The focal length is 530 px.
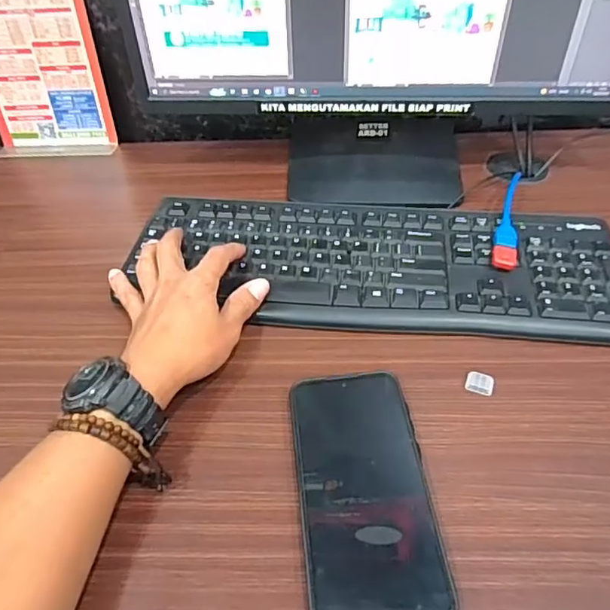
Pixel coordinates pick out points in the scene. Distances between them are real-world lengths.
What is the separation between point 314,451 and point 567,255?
28.4 centimetres

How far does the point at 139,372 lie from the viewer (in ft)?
1.113

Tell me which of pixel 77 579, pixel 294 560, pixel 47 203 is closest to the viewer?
pixel 77 579

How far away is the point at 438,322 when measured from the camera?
16.87 inches

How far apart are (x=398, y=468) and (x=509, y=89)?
1.277 ft

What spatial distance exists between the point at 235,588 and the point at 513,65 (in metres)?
0.497

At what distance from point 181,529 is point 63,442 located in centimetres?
9.1

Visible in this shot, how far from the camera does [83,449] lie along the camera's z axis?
307mm

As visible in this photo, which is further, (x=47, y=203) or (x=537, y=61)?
(x=47, y=203)

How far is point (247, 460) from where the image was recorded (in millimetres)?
366

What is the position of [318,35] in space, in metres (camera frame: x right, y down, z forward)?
(0.013, -0.258, 0.496)

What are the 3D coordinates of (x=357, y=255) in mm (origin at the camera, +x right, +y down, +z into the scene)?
(47, -45, 476)

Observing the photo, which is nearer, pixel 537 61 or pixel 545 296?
pixel 545 296

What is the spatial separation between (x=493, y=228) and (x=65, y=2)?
0.521 metres

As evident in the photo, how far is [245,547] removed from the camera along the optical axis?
1.068ft

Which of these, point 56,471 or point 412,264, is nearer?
point 56,471

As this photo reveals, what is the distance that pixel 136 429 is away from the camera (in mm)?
329

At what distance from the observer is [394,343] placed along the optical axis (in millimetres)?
422

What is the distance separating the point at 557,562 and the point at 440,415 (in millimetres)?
110

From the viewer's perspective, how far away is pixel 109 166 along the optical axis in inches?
25.26

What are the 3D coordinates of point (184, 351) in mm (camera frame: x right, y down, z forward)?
(-82, 31, 362)

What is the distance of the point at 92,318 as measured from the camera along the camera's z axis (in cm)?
47.7

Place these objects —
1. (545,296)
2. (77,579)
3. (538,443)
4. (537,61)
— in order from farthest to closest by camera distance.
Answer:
(537,61) > (545,296) > (538,443) > (77,579)
